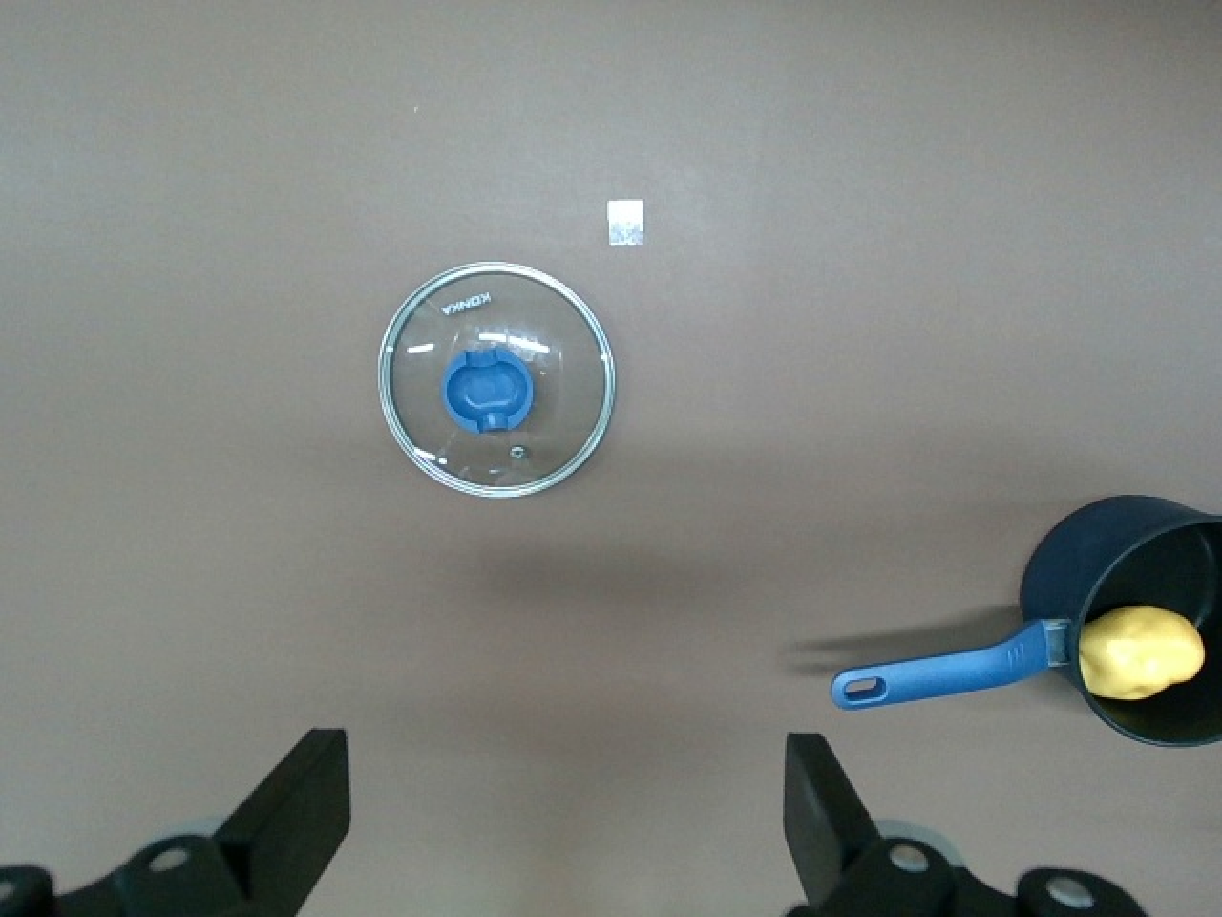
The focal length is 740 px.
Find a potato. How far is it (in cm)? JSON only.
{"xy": [1140, 648], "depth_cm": 51.4}
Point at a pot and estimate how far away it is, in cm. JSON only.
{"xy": [1100, 566], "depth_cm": 50.5}
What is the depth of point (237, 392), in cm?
54.5
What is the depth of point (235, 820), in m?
0.116
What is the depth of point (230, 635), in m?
0.584
